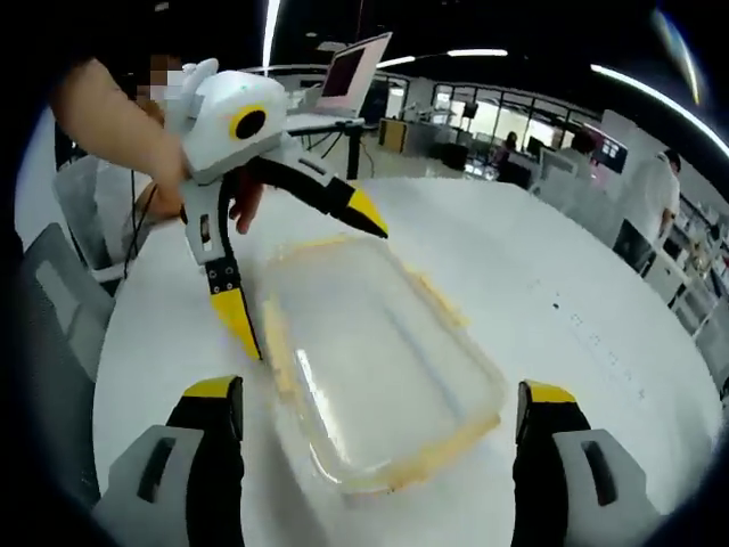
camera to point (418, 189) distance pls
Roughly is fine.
around 55 centimeters
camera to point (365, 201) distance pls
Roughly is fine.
around 19 centimeters
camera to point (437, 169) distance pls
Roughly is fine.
around 362 centimeters
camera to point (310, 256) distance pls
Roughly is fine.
around 30 centimeters
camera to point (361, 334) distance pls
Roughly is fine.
around 21 centimeters
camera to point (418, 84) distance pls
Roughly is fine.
around 389 centimeters
